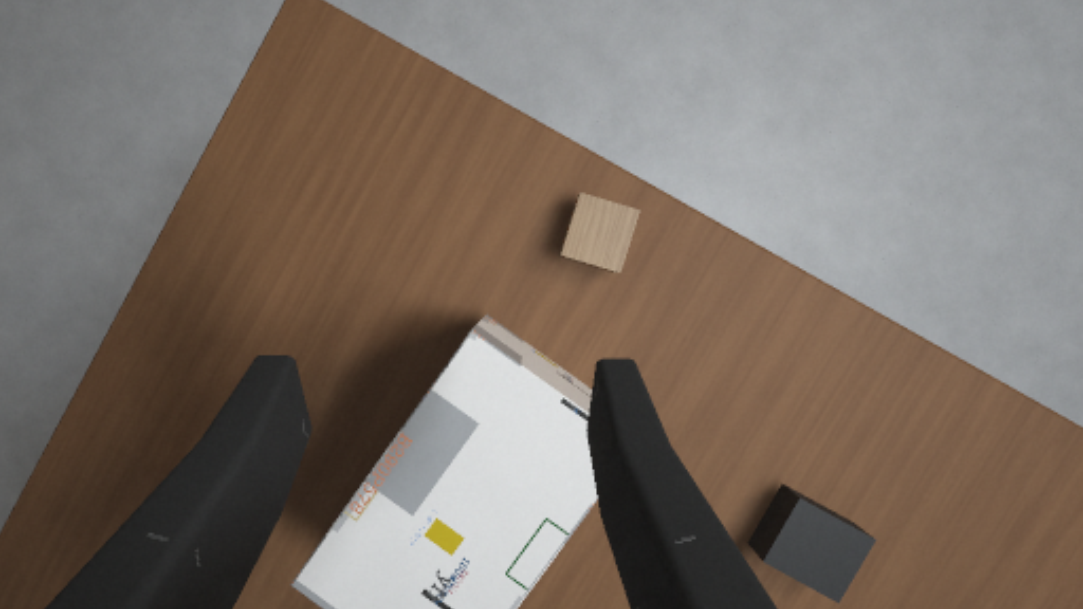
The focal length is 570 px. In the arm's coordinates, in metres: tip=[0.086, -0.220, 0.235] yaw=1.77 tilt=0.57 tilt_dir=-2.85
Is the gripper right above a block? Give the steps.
Block: at (599, 233)
Where the gripper would land: (497, 320)
Error right in the image ~ 0.054 m
Error up in the image ~ 0.048 m
Image right, in the arm's axes = (cos(yaw), sin(yaw)) = (cos(1.77), sin(1.77)) = (-0.198, 0.980)
Image up, in the arm's axes = (-sin(yaw), cos(yaw)) = (-0.980, -0.198)
Move = error right * image right + error up * image up = 0.054 * (-0.198, 0.980) + 0.048 * (-0.980, -0.198) = (-0.058, 0.043) m
Goal = tip + move = (0.086, -0.220) + (-0.058, 0.043) = (0.028, -0.177) m
Length of the move = sqrt((-0.058)**2 + 0.043**2) = 0.072 m
Lined up (within 0.02 m)? 0.072 >= 0.02, so no
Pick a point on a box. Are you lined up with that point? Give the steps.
Box: at (460, 510)
Where the gripper would land: (497, 320)
Error right in the image ~ -0.011 m
Error up in the image ~ -0.072 m
Image right, in the arm's axes = (cos(yaw), sin(yaw)) = (cos(1.77), sin(1.77)) = (-0.198, 0.980)
Image up, in the arm's axes = (-sin(yaw), cos(yaw)) = (-0.980, -0.198)
Move = error right * image right + error up * image up = -0.011 * (-0.198, 0.980) + (-0.072) * (-0.980, -0.198) = (0.073, 0.003) m
Goal = tip + move = (0.086, -0.220) + (0.073, 0.003) = (0.159, -0.217) m
Length of the move = sqrt(0.073**2 + 0.003**2) = 0.073 m
Lined up (within 0.02 m)? 0.073 >= 0.02, so no
